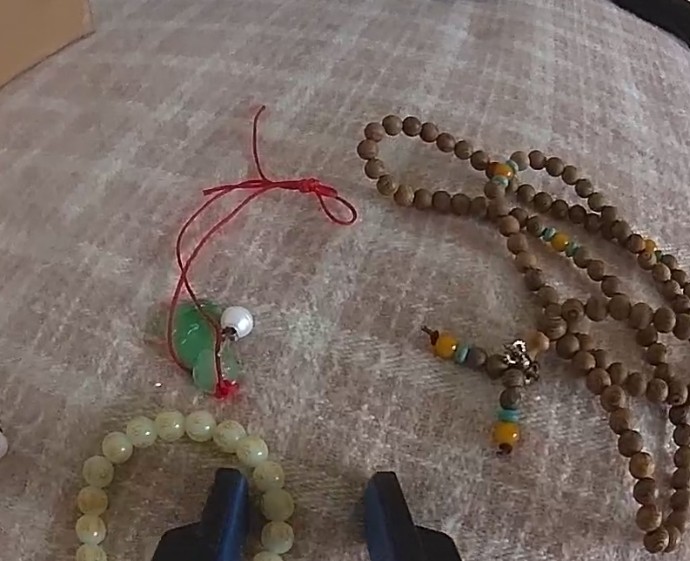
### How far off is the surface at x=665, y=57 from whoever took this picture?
Approximately 27.6 centimetres.

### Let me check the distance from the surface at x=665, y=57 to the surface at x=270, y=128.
It comes to 26.0 centimetres.

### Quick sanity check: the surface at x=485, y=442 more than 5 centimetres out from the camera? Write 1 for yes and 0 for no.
1

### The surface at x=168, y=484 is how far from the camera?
I'd say 11.6 centimetres.

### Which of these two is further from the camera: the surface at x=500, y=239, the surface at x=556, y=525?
My answer is the surface at x=500, y=239.

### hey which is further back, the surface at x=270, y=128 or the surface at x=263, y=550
That would be the surface at x=270, y=128.

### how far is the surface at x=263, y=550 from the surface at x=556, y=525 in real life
Approximately 7.1 centimetres.

